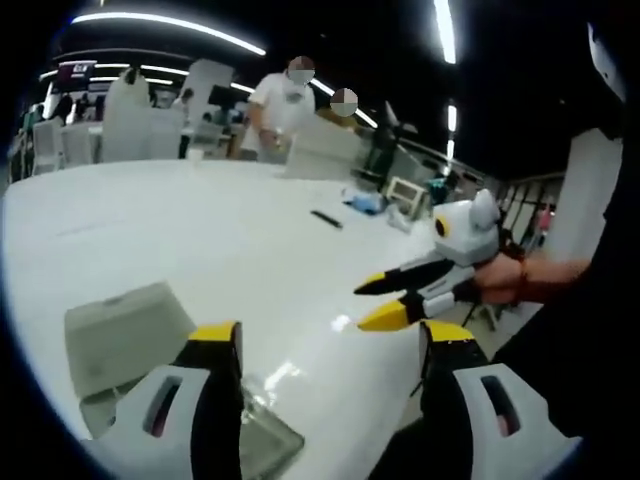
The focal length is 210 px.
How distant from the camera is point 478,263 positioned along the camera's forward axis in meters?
0.195

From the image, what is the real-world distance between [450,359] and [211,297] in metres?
0.286

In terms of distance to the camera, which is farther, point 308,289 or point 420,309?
point 308,289

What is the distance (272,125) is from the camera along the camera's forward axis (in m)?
1.285

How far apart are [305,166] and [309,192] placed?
0.276 metres

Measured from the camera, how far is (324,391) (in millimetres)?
187

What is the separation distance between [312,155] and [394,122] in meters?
1.139

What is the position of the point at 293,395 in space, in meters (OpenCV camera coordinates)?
(-0.037, 0.170, 0.172)

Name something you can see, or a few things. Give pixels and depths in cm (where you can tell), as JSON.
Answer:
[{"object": "white table", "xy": [201, 230], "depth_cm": 38.5}, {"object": "clear plastic box", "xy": [125, 338]}]

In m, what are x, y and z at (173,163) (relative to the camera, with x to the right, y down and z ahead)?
(-0.709, -0.315, 0.742)

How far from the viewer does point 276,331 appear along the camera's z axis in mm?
246

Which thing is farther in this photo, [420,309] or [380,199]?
[380,199]

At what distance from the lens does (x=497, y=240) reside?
18.5 centimetres

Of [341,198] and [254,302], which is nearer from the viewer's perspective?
[254,302]

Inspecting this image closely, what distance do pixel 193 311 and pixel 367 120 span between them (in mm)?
5154

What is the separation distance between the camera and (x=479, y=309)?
1876 millimetres

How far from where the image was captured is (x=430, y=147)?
4383 millimetres

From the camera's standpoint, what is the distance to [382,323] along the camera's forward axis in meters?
0.199
